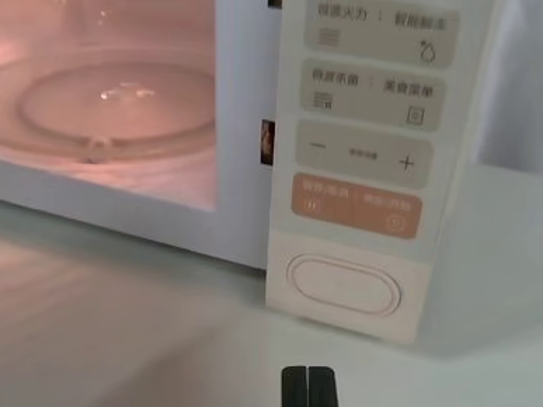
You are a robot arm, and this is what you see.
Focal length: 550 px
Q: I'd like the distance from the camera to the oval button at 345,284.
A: Looks like 27.4 centimeters.
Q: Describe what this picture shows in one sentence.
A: A white microwave with a lit interior and a control panel of grey and orange buttons sits on a pale surface, with the dark tips of a gripper at the bottom edge.
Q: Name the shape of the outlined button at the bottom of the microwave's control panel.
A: An elongated oval
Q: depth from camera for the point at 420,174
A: 23.4 centimeters from the camera.
